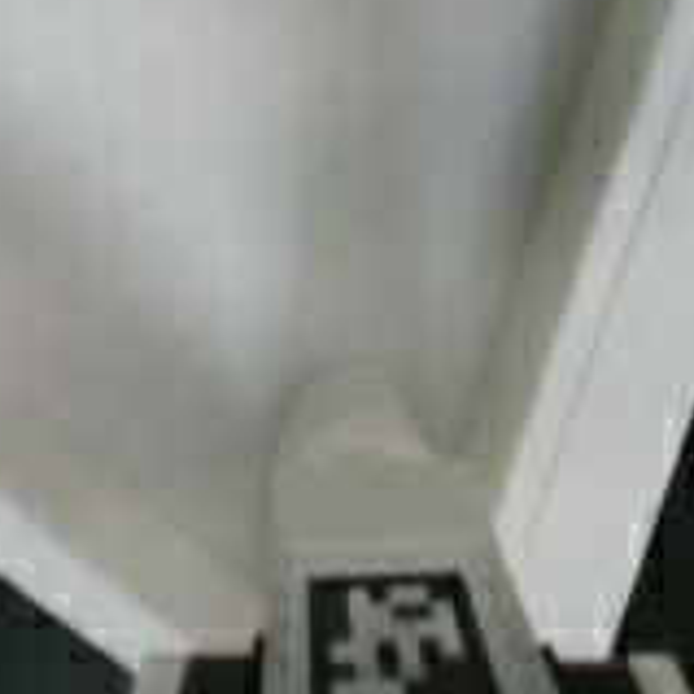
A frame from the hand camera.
* **the surface at (x=154, y=37) distance from viewpoint:** 5.2 inches.
* **which farther the surface at (x=643, y=202) vs the surface at (x=408, y=386):** The surface at (x=408, y=386).
* **line length the surface at (x=386, y=250) to the surface at (x=408, y=386):** 0.7 inches.
